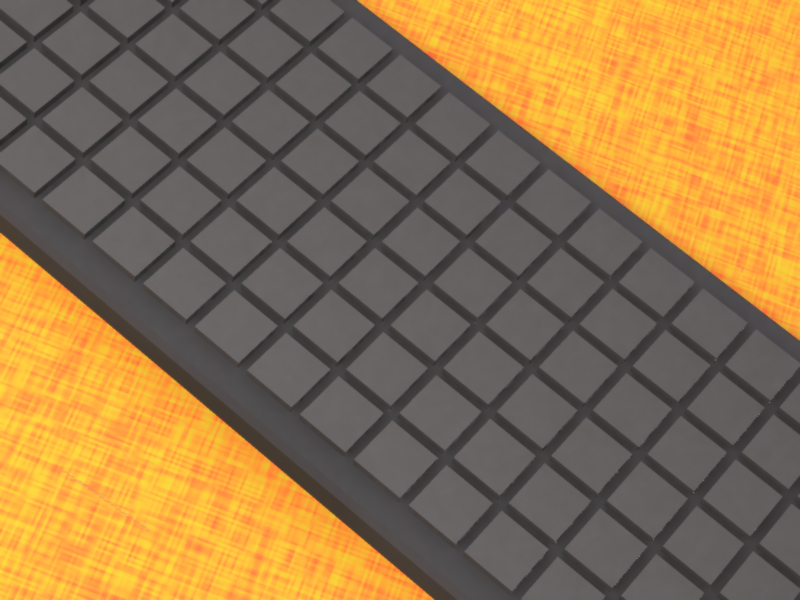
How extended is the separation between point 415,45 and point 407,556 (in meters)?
0.17

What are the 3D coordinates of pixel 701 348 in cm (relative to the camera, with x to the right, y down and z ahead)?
(8.5, 1.4, 55.6)

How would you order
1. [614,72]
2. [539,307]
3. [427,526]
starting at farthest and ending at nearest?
1. [614,72]
2. [539,307]
3. [427,526]

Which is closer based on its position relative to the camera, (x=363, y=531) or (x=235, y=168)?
(x=363, y=531)

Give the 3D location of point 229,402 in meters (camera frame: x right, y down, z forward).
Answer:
(-0.046, 0.027, 0.529)

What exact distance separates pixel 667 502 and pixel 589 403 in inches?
1.40

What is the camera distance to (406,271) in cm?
55.6

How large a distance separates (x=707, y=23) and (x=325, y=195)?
153 mm

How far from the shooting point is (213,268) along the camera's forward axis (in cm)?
54.7

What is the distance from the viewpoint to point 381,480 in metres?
0.52

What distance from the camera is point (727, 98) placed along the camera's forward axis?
24.50 inches

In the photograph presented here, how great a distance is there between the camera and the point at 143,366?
21.43 inches

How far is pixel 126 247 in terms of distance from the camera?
1.779 feet

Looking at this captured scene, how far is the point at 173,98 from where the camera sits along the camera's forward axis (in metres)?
0.57

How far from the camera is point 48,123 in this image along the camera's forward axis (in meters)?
0.56

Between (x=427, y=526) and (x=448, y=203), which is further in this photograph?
(x=448, y=203)

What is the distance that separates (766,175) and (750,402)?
9.2cm
